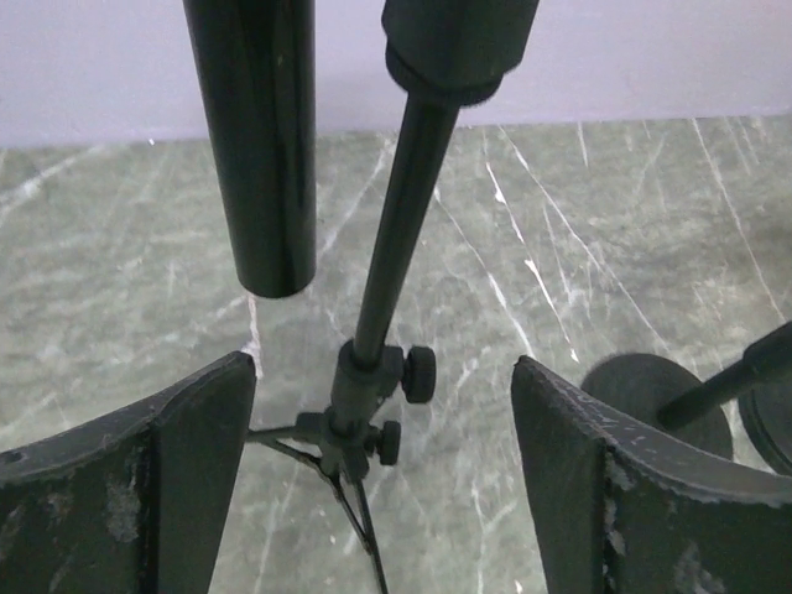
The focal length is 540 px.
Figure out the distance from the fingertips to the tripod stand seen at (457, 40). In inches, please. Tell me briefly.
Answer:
The tripod stand seen at (457, 40) lies roughly 3.6 in from the fingertips.
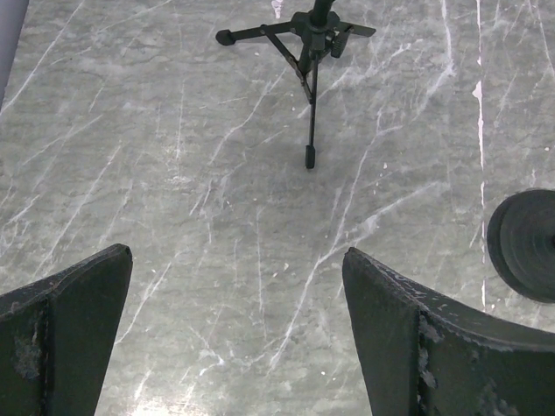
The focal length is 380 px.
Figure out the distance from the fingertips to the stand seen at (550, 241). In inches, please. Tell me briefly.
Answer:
The stand seen at (550, 241) lies roughly 13.8 in from the fingertips.
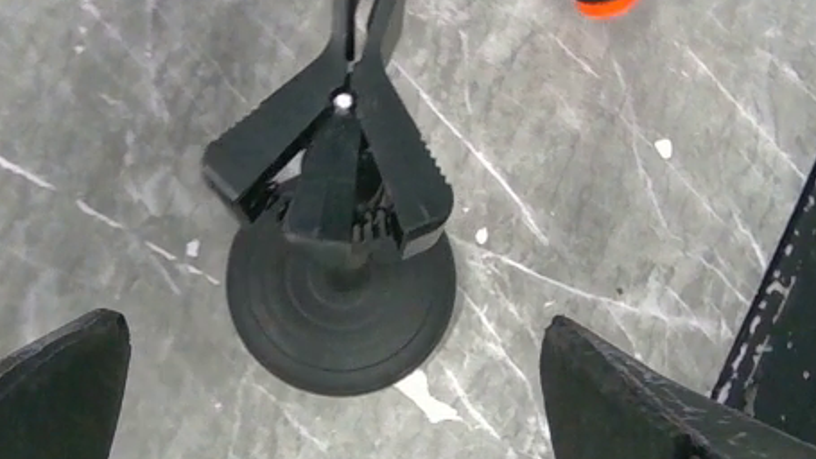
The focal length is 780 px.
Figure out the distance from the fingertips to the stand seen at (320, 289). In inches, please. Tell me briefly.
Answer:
The stand seen at (320, 289) lies roughly 8.3 in from the fingertips.
